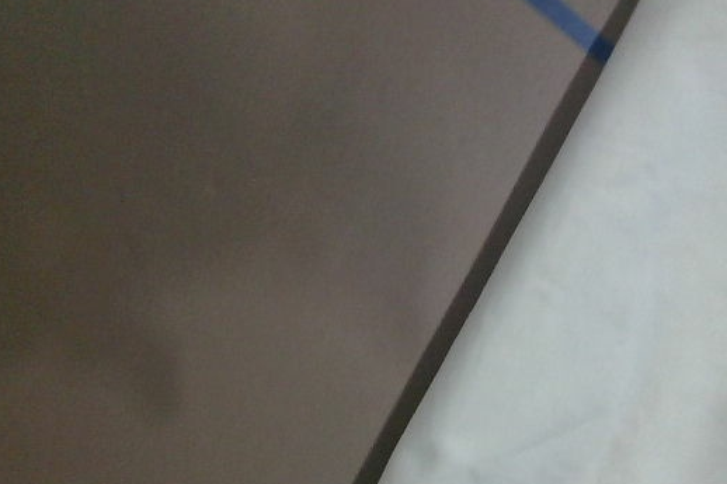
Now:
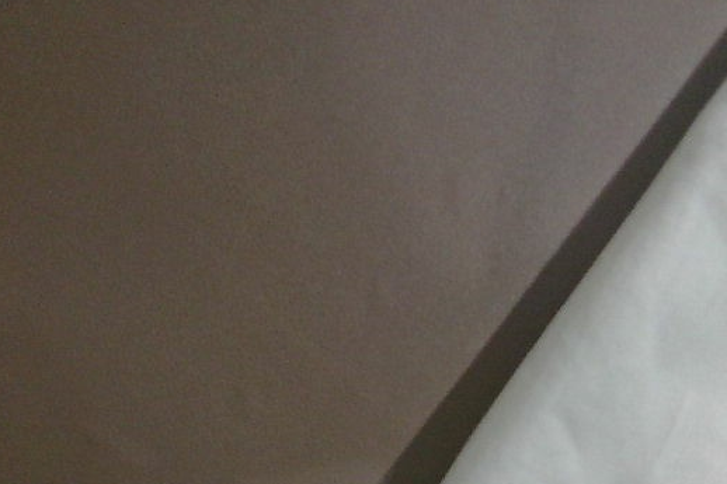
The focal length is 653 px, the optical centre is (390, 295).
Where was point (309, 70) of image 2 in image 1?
[119, 420]
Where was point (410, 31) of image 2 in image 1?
[194, 376]
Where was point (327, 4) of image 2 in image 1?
[127, 370]
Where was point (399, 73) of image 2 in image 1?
[189, 408]
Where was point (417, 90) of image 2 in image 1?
[205, 417]
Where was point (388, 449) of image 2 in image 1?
out of view
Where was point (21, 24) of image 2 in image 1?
out of view
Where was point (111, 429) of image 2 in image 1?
out of view
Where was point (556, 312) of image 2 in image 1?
out of view
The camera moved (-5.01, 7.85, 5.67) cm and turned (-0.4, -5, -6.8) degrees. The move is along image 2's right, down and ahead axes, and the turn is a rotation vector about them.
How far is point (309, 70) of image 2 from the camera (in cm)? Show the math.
In image 1: (119, 420)
Lens distortion: small
Corrected for the turn = (119, 420) rotated by (0.4, 5, 6.8) degrees = (172, 383)
Disparity in y = 383 - 70 = 313 px
Pixels from centre = 383 - 295 = 88 px
Depth = (focal length · move down - pixels from centre · move ahead) / disparity = (653 · 7.85 - 88 · 5.67) / 313 = (5126.05 - 498.96) / 313 = 4627.09 / 313 = 14.8 cm
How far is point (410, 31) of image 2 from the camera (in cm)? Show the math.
In image 1: (194, 376)
Lens distortion: small
Corrected for the turn = (194, 376) rotated by (0.4, 5, 6.8) degrees = (247, 350)
Disparity in y = 350 - 31 = 319 px
Pixels from centre = 350 - 295 = 55 px
Depth = (focal length · move down - pixels from centre · move ahead) / disparity = (653 · 7.85 - 55 · 5.67) / 319 = (5126.05 - 311.85) / 319 = 4814.2 / 319 = 15.1 cm
